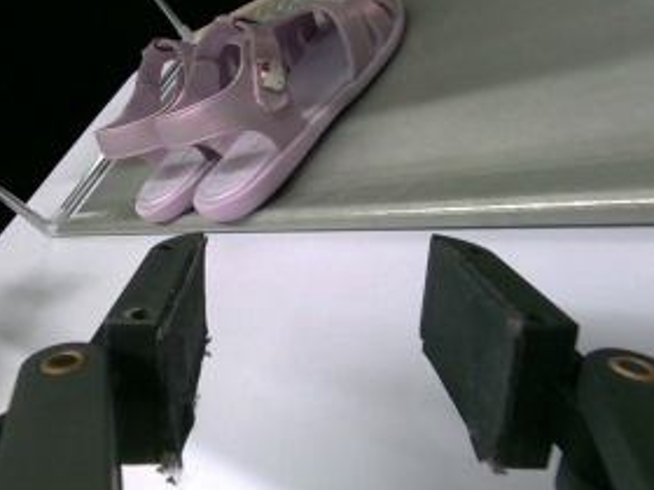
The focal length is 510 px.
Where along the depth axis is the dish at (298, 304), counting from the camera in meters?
no dish visible
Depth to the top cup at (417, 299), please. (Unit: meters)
top cup not found
How far back from the lens is the sandals at (269, 94) in meters?
about 0.224 metres
